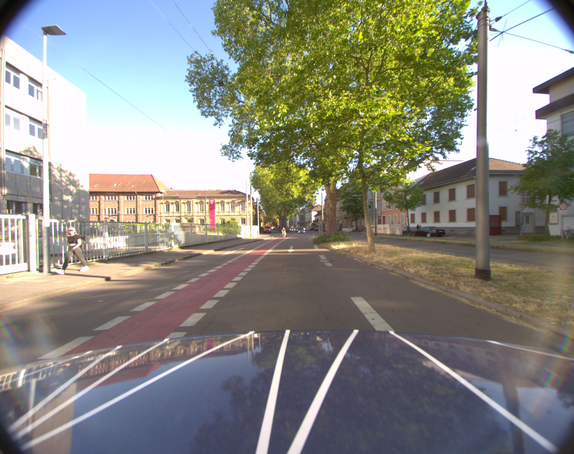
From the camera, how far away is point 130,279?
7463 mm

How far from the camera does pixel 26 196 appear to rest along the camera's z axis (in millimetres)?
22616

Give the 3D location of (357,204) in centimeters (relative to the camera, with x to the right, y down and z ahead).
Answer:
(1761, -613, 5100)

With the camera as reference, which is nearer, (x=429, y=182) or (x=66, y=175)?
(x=66, y=175)

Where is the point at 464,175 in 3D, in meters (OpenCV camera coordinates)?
(25.54, -7.80, 29.16)

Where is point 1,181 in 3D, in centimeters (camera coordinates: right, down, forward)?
(-2924, -485, 2055)

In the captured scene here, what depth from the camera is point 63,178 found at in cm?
2670

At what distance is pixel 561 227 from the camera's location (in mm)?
19283

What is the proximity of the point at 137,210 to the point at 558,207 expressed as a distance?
7142cm

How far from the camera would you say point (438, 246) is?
15.5 meters

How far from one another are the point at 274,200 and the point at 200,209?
20363 mm

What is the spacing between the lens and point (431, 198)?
34.5 meters

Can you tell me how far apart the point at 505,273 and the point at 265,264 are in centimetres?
813

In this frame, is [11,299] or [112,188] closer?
[11,299]

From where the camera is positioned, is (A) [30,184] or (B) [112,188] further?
(B) [112,188]

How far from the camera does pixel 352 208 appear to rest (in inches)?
2052

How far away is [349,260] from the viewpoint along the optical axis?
9.51 m

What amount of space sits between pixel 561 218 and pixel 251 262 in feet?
97.0

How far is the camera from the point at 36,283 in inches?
250

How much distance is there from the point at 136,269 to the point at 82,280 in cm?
179

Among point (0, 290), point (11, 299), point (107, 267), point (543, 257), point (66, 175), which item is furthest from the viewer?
point (66, 175)

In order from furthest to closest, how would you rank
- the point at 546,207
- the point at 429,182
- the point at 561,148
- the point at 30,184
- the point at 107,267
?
1. the point at 429,182
2. the point at 30,184
3. the point at 546,207
4. the point at 561,148
5. the point at 107,267

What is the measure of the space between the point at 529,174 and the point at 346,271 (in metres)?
21.2
